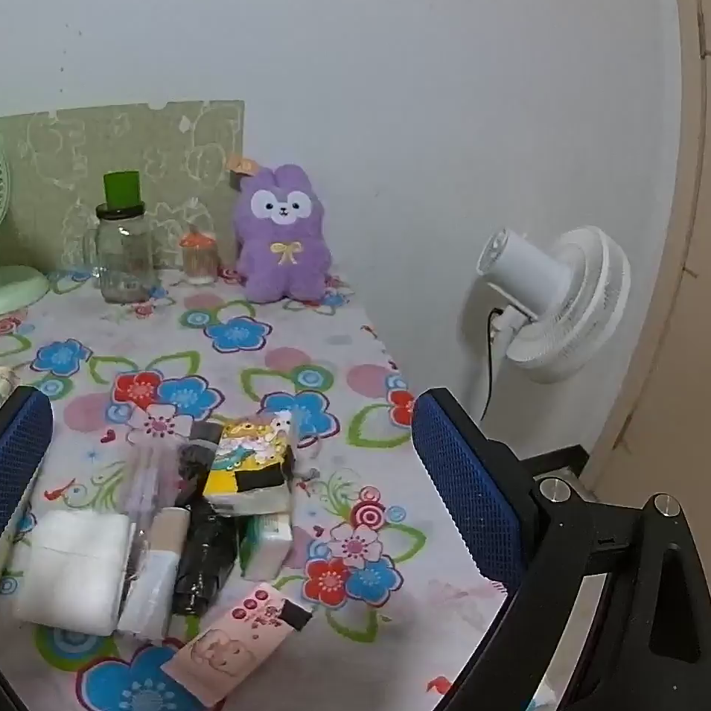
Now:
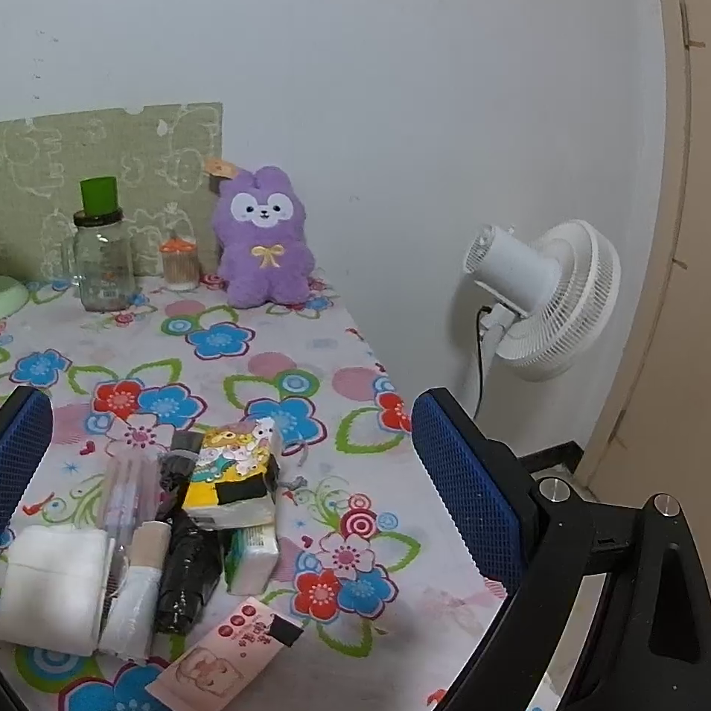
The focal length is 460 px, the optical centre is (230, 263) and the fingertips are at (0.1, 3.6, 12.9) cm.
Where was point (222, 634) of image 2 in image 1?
[236, 616]
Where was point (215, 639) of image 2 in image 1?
[229, 621]
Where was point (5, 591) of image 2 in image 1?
[27, 573]
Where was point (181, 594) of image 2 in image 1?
[198, 577]
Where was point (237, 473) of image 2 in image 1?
[256, 463]
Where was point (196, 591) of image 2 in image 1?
[212, 574]
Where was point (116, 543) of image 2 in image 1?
[137, 528]
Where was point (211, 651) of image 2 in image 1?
[225, 632]
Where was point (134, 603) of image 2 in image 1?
[153, 585]
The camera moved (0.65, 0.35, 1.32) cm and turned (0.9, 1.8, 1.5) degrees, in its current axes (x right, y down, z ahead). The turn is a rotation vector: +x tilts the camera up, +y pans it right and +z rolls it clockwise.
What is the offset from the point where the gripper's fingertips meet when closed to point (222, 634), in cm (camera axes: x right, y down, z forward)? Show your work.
In image 1: (236, 616)
Lens distortion: too large to triangulate
Estimated depth ≈ 20.1 cm
Right of the camera ≈ -0.5 cm
Down from the camera ≈ 21.3 cm
Offset = (right, down, depth) - fingertips = (-0.5, 21.3, 20.1) - (0.1, 3.6, 12.9) = (-0.6, 17.7, 7.2) cm
Is that point where the fingertips would close? no
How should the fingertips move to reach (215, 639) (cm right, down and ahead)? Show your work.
In image 1: (229, 621)
Lens distortion: too large to triangulate
Estimated depth ≈ 19.7 cm
Right of the camera ≈ -0.9 cm
Down from the camera ≈ 21.4 cm
Offset = (right, down, depth) - fingertips = (-0.9, 21.4, 19.7) - (0.1, 3.6, 12.9) = (-1.0, 17.8, 6.8) cm
Is that point where the fingertips would close? no
